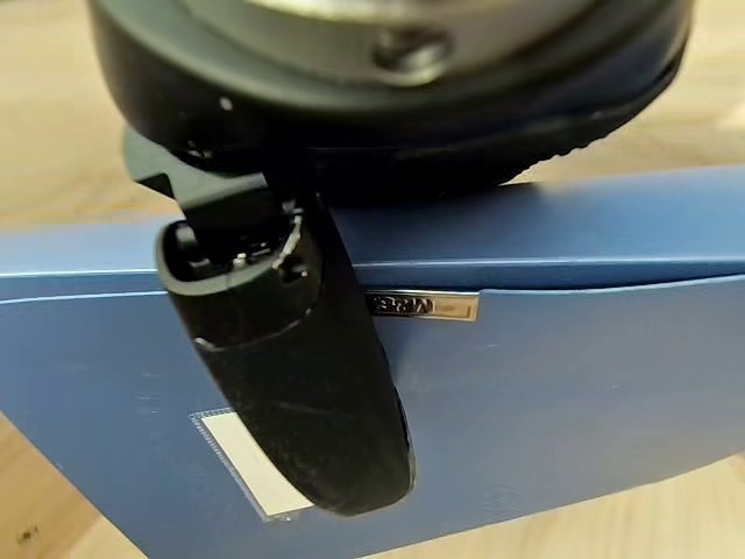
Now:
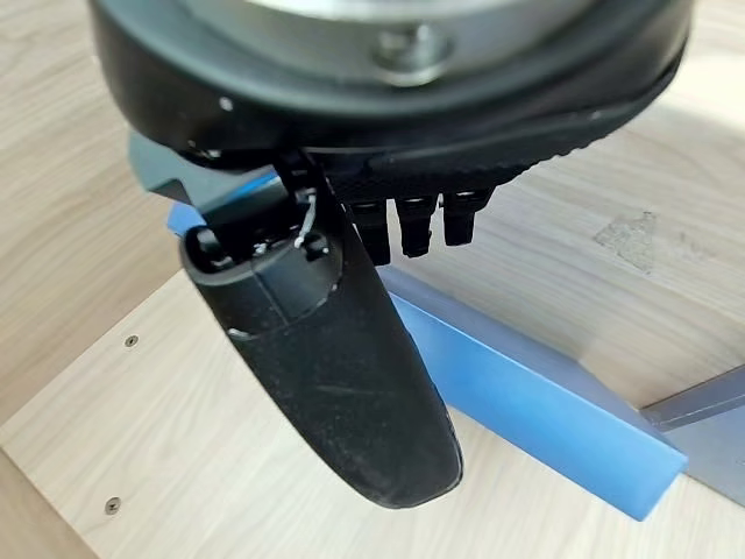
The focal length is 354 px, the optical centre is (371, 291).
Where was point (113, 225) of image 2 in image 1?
hidden
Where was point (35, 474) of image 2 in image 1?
out of view
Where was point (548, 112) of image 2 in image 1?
on the gripper
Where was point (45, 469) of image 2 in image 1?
out of view
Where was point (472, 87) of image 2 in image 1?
on the gripper
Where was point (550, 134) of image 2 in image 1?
on the gripper
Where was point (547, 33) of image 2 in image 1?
on the gripper
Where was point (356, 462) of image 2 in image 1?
on the gripper
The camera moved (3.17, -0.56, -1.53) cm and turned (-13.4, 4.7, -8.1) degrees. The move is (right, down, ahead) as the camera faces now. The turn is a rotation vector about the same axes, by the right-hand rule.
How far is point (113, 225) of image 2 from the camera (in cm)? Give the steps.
Same point in image 1: hidden, so can't triangulate
Depth by eye ~ 32.9 cm
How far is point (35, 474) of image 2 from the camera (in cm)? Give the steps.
Same point in image 1: out of view, so can't triangulate
Depth by eye ~ 32.4 cm
